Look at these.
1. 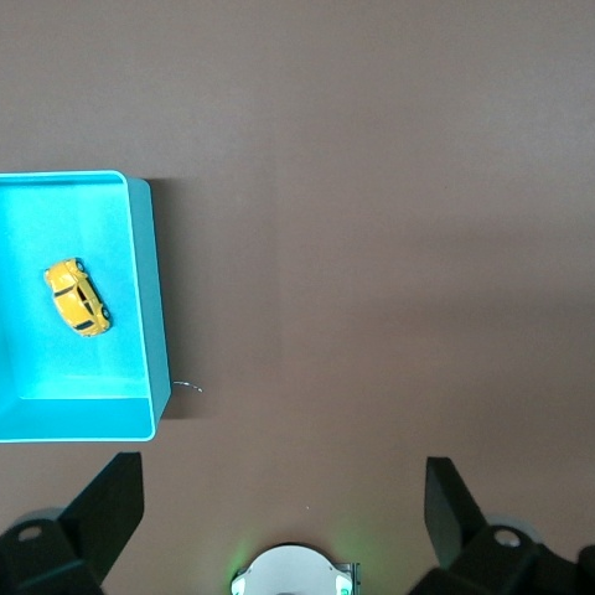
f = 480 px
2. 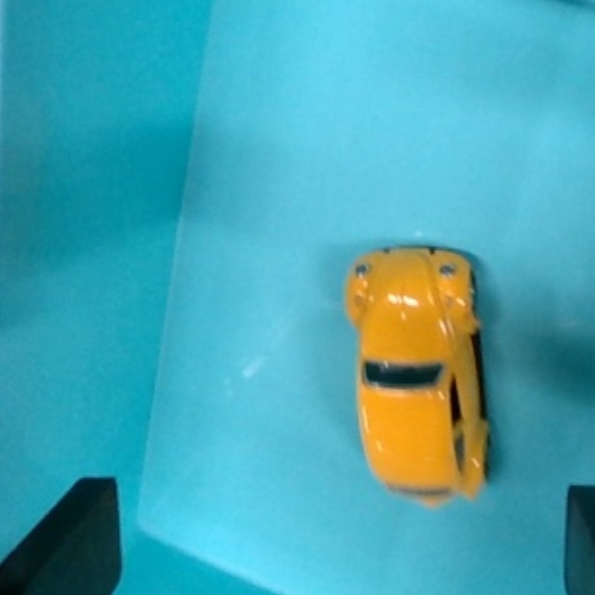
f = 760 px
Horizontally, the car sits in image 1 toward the left.
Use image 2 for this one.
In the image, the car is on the right.
